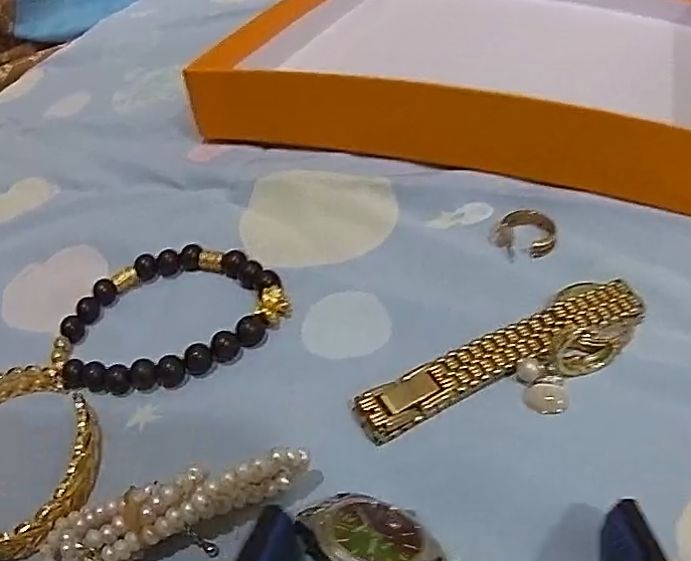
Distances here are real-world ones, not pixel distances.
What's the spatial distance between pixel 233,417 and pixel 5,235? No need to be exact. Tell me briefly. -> As the crow flies, pixel 233,417 to pixel 5,235 is 6 in.
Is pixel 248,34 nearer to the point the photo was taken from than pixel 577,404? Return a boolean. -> false
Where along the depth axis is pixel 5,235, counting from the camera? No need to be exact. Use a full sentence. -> The distance between the camera and pixel 5,235 comes out to 9 in.
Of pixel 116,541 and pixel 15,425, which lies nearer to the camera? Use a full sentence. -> For pixel 116,541 versus pixel 15,425, closer to the camera is pixel 116,541.
